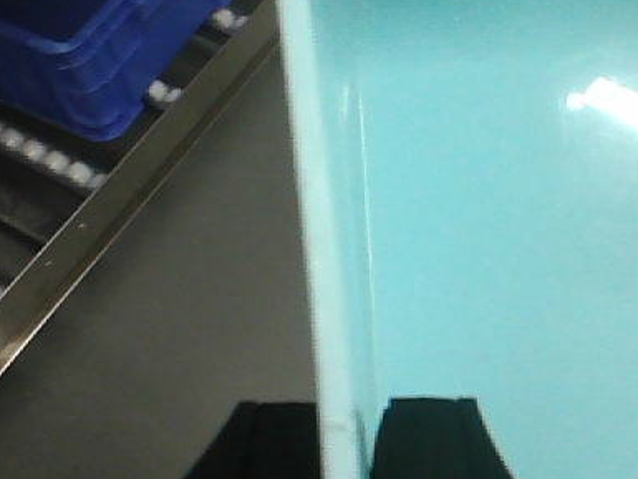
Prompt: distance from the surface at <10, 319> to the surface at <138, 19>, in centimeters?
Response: 39.3 centimetres

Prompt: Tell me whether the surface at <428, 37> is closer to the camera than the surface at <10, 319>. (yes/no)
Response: yes

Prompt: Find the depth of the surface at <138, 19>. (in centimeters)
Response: 100.4 centimetres

